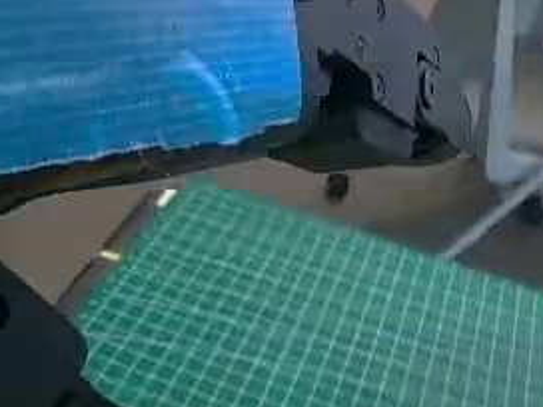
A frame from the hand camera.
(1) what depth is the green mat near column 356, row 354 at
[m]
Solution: 0.37
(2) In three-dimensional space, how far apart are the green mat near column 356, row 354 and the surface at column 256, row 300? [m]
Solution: 0.06
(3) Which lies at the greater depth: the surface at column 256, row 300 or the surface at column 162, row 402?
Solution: surface at column 256, row 300
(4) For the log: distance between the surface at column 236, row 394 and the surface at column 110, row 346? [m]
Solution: 0.06
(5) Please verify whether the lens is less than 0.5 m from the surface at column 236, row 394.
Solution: Yep.
